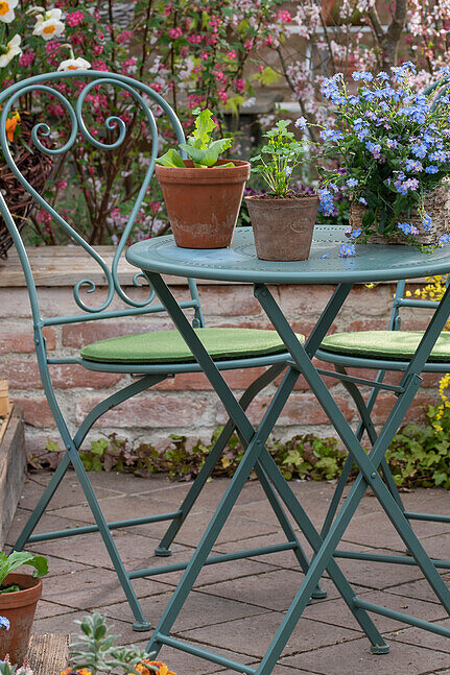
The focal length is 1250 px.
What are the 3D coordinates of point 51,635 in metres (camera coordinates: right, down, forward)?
(-0.31, 0.54, 2.31)

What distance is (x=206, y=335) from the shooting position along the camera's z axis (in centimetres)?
281

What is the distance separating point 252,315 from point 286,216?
1.47 meters

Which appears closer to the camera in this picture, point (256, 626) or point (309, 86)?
point (256, 626)

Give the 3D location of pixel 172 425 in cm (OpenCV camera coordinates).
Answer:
(-15, 25, 368)

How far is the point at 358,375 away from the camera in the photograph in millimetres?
3809

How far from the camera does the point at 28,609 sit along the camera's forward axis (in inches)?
84.0

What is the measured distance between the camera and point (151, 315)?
3.62m

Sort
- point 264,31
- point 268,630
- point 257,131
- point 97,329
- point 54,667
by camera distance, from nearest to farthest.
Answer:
1. point 54,667
2. point 268,630
3. point 97,329
4. point 264,31
5. point 257,131

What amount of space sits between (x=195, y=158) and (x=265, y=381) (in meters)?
0.61

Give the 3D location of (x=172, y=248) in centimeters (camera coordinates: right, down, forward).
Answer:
(-10, -17, 239)

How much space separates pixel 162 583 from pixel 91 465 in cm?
91

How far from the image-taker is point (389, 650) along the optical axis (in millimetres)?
2481

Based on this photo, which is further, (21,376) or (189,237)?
(21,376)

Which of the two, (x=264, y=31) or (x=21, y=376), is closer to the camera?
(x=21, y=376)

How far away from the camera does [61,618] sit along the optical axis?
8.54 feet

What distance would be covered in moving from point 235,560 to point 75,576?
363 mm

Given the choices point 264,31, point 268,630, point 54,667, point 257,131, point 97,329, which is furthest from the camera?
point 257,131

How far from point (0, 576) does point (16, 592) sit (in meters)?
0.04

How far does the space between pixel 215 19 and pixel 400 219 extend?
7.68 ft

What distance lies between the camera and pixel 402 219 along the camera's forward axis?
2.26m

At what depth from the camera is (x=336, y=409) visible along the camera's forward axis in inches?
88.1

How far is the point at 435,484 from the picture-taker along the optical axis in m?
3.46
